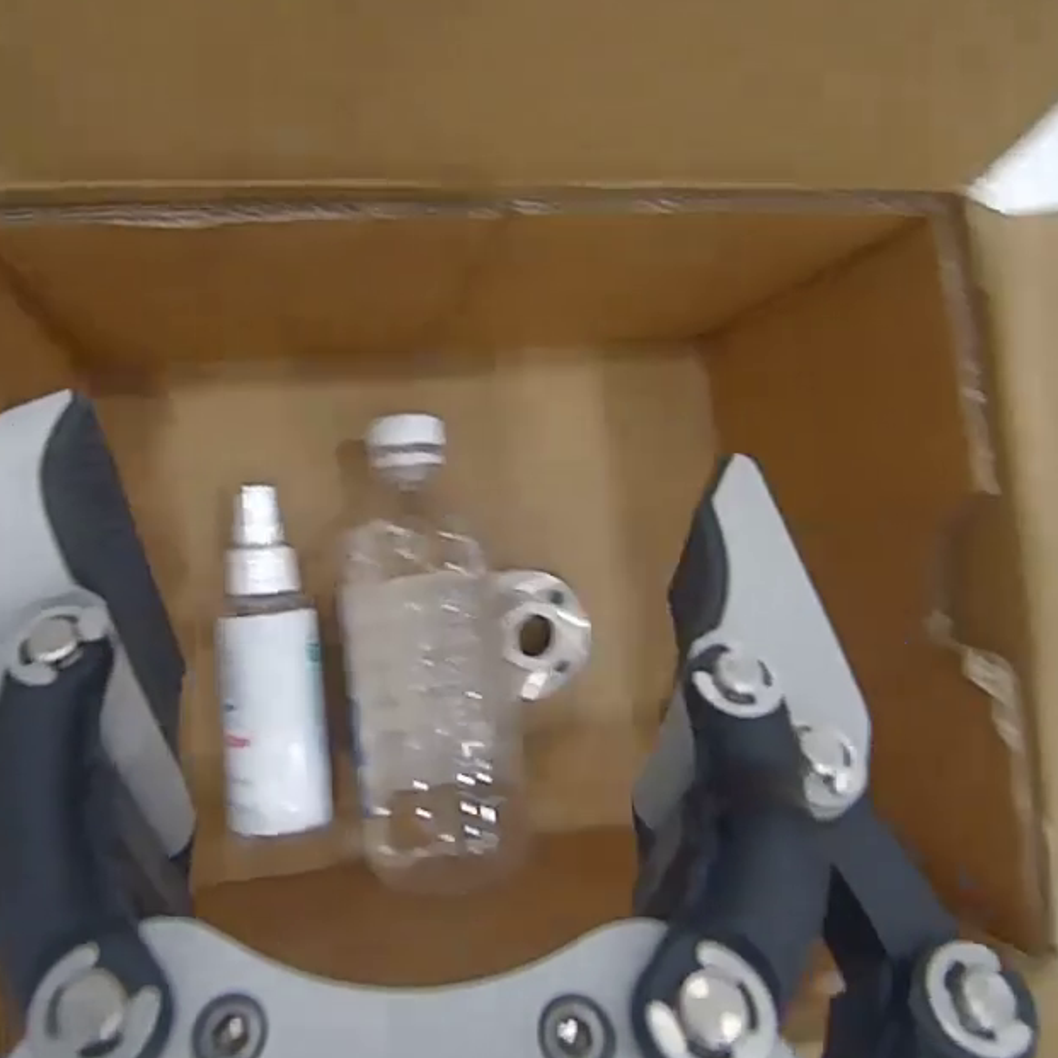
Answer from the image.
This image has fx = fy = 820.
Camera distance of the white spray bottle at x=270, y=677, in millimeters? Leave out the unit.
308
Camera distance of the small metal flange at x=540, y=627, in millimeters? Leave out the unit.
355
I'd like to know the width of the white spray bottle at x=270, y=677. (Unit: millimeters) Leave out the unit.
40
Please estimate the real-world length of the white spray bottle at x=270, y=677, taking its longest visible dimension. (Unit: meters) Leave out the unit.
0.13
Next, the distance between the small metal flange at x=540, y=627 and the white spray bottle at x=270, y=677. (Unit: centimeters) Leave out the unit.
12
